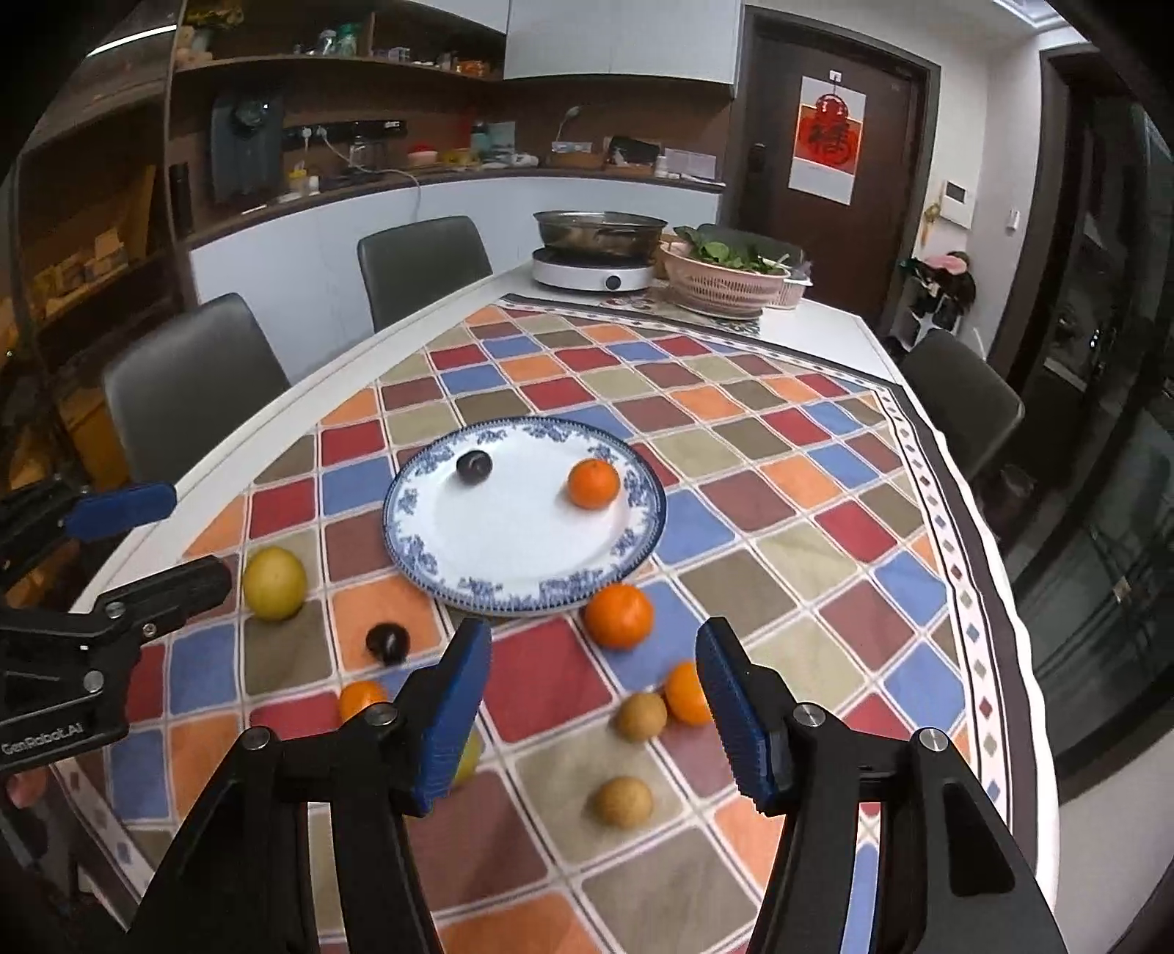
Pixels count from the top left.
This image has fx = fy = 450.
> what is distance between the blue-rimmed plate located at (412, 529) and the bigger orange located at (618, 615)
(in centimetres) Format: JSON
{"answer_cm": 16.5}
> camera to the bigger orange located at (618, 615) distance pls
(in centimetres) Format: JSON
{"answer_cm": 24.7}
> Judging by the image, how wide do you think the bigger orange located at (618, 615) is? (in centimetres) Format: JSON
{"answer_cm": 4.0}
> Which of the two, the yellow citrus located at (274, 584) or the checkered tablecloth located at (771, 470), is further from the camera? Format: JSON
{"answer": "checkered tablecloth"}
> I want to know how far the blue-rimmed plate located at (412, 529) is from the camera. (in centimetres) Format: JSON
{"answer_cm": 31.1}
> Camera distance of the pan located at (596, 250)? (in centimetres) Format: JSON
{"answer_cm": 72.8}
